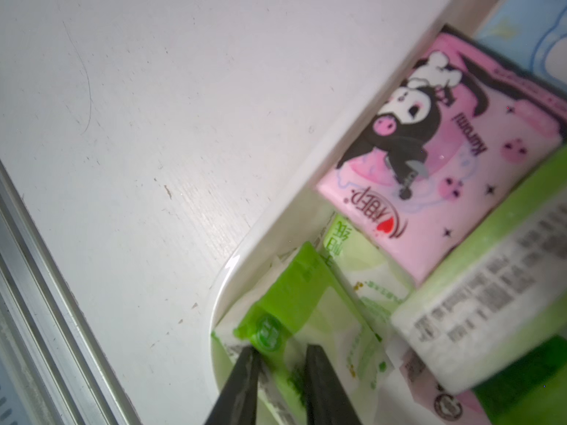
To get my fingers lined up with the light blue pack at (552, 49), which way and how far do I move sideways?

right by 87 millimetres

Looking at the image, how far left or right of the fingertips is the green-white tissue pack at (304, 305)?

right by 11 millimetres

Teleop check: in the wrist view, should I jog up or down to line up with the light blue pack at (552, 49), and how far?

up by 98 millimetres

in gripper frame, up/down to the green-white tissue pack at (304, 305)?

up by 16 millimetres

